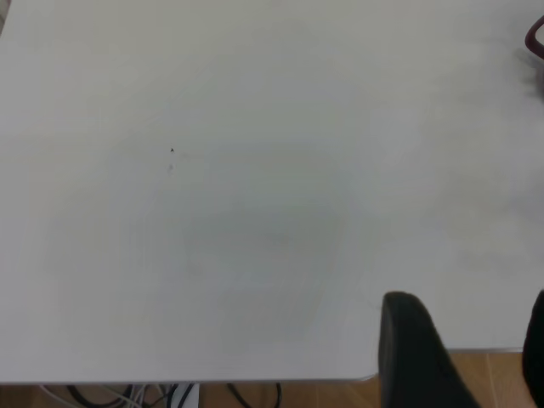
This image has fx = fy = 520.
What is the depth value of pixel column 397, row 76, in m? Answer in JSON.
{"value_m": 0.588}
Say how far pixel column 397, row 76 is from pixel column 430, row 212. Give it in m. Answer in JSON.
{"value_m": 0.171}
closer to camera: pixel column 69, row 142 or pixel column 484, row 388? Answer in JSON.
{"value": "pixel column 69, row 142"}
